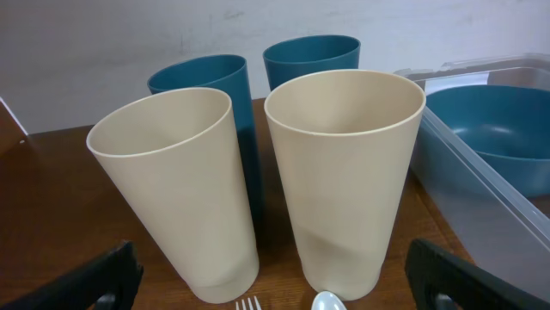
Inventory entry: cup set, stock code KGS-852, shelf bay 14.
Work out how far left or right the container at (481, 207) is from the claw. About 0.150 m right, I think.
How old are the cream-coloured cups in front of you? I can't tell how old they are from the photo.
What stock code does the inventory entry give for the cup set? The stock code is KGS-852.
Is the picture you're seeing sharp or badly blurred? Fairly sharp.
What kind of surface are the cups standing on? A dark brown, wood-like tabletop.
